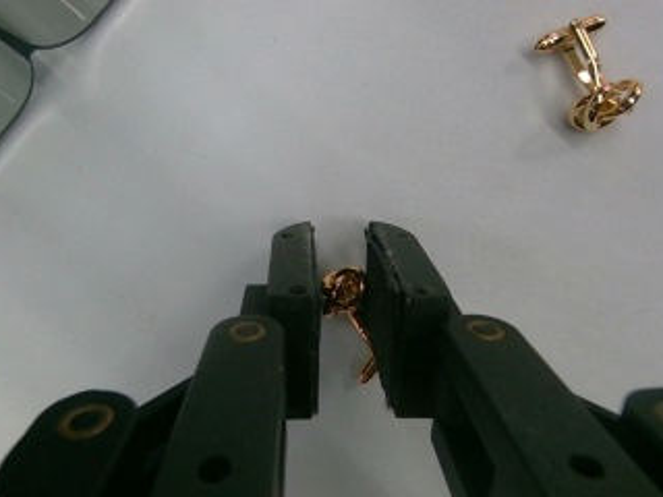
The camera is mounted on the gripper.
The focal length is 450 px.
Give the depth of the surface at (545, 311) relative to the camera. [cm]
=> 11.3 centimetres
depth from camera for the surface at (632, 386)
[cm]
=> 11.4 centimetres
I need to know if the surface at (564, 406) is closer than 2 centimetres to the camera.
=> no
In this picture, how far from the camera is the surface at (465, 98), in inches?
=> 4.3 inches
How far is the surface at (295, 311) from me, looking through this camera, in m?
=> 0.072 metres
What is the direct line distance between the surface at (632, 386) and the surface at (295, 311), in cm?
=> 9.4 centimetres
